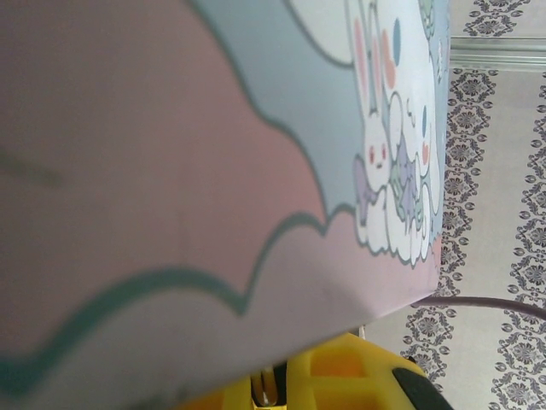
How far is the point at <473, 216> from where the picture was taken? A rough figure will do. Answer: The point at <473, 216> sits about 22 in away.
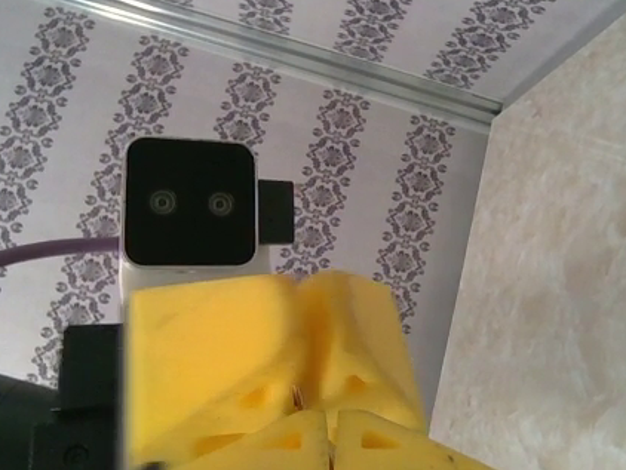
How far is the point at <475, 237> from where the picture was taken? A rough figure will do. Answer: The point at <475, 237> sits about 29 in away.
